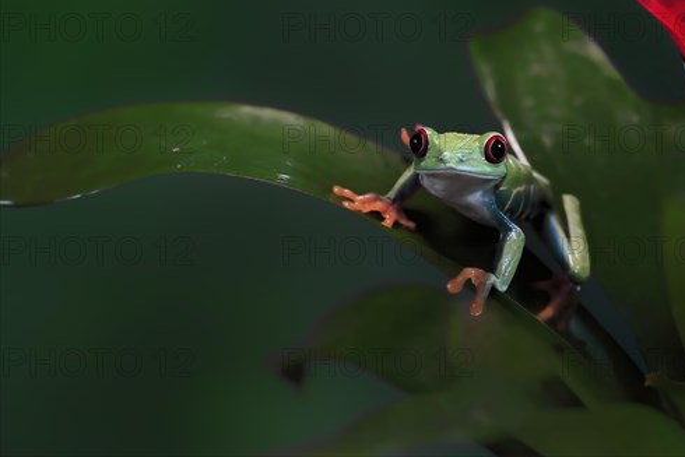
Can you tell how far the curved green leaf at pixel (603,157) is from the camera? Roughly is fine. roughly 269 mm
